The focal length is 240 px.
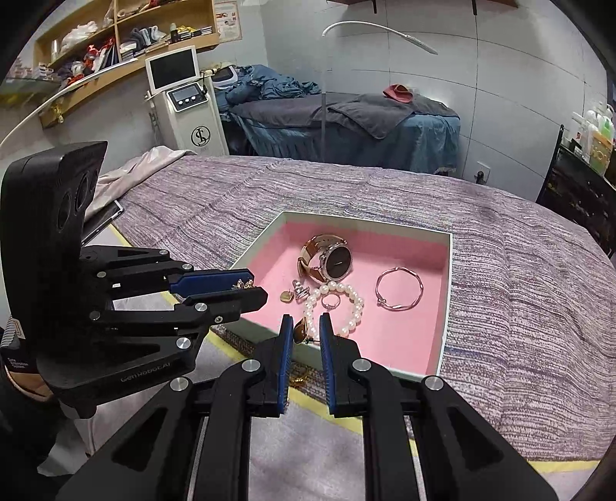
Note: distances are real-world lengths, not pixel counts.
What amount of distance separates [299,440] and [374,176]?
418mm

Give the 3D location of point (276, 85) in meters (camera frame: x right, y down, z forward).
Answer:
(-0.242, -1.334, 1.440)

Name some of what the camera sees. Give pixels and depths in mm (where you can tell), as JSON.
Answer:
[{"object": "box", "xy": [445, 289]}, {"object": "brown-stone earring", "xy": [300, 333]}, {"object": "blue treatment bed", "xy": [346, 127], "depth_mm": 766}, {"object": "striped purple bedcover", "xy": [519, 308]}]

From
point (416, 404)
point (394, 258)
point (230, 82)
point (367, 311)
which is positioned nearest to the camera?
point (416, 404)

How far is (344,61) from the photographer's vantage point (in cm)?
129.1

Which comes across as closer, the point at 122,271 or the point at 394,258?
the point at 122,271

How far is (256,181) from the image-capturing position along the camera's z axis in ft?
1.505

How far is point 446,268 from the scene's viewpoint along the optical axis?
0.197 m

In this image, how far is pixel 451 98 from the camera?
87.8 centimetres

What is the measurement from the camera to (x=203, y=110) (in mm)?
1158

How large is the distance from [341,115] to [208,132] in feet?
3.138

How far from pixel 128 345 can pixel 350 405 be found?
3.75 inches

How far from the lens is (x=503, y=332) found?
0.157 metres

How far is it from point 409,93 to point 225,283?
3.076 feet

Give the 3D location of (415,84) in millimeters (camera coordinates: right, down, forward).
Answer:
(641, -1040, 1003)

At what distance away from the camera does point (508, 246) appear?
22.7 centimetres

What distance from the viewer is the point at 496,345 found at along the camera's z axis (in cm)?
15.1

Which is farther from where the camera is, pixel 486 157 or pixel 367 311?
pixel 486 157
